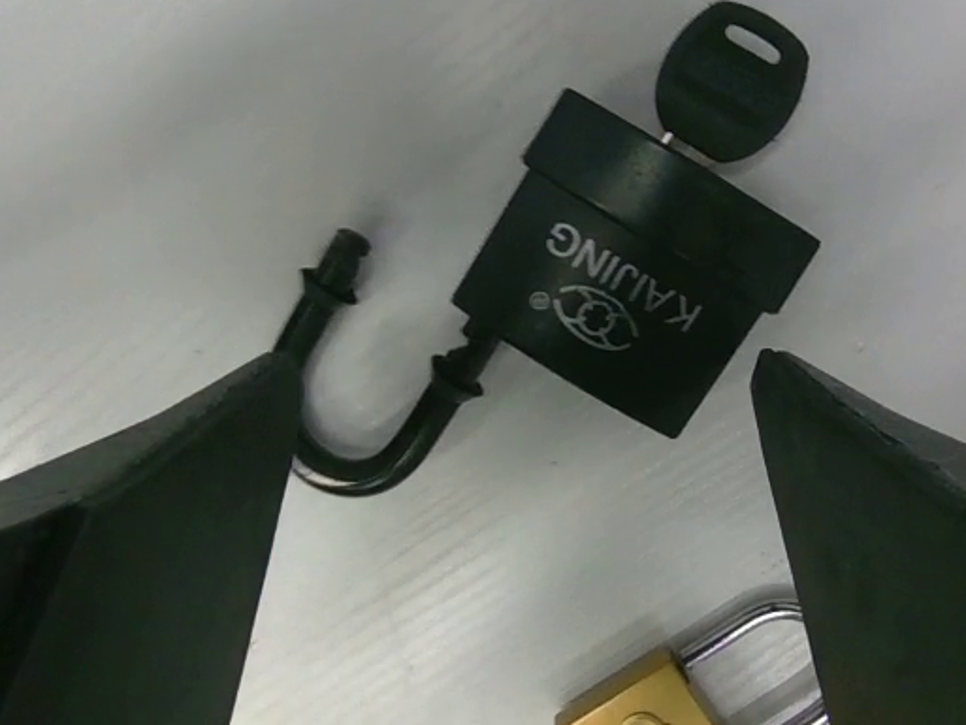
* **fingers to the small key located at (729, 85) forward along the gripper's axis:** 43 millimetres.
* **the small key located at (729, 85) left-right relation to gripper:** Right.
